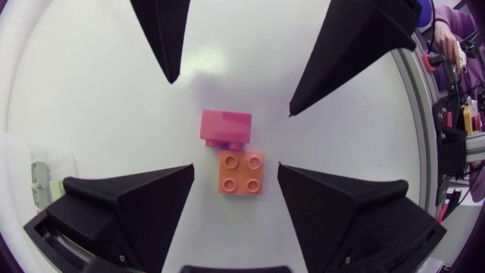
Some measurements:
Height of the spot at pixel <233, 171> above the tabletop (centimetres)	1.9
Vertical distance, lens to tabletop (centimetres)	13.8
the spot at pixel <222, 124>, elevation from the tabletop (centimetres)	3.1
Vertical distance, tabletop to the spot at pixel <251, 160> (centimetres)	1.9
